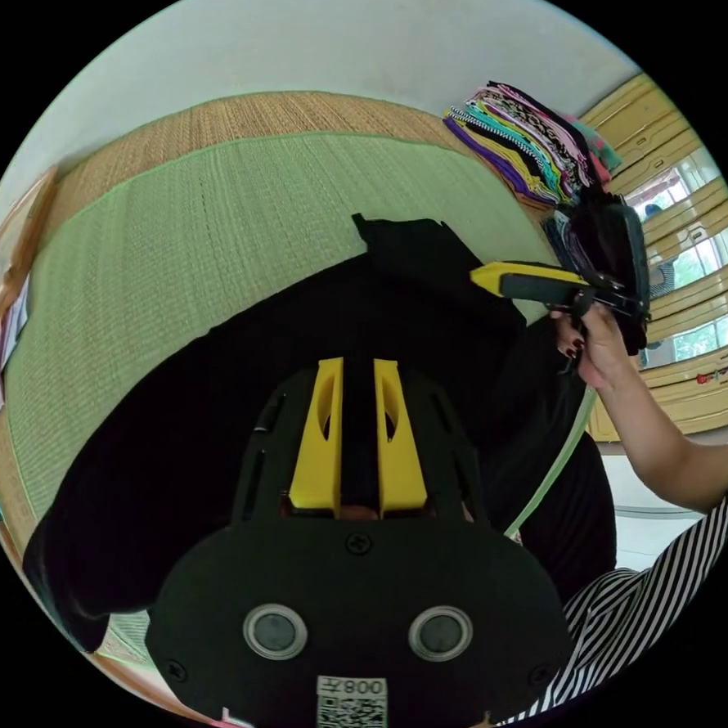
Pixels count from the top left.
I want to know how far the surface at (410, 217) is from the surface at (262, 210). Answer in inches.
Straight line: 8.5 in.

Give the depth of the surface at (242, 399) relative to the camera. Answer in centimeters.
19.1 cm from the camera.

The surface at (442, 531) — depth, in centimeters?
It's 4.8 cm away.

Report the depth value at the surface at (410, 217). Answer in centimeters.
Estimated at 31.5 cm.

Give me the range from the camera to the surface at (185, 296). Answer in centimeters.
Somewhere near 19.3 cm.

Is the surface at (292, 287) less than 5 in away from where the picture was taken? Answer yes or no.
No

